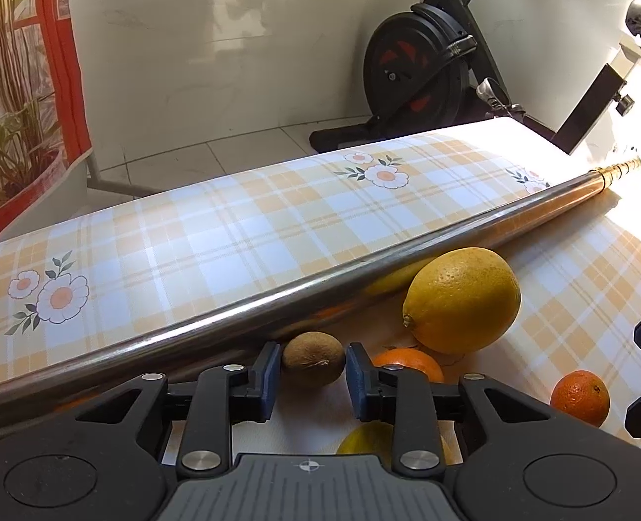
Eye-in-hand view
Q1. What is the distance between the camera and the surface at (529,150)?
A1. ~40.9 cm.

Q2. The surface at (590,387) — depth?
A2. ~14.8 cm.

Q3. the surface at (321,114) further than 70 cm from cam
A3. Yes.

Q4. Which object has the greater depth, the surface at (619,166) or the surface at (337,313)?
A4. The surface at (619,166).

Q5. Which has more distance from the camera: the surface at (53,298) or the surface at (58,353)?
A5. The surface at (53,298).

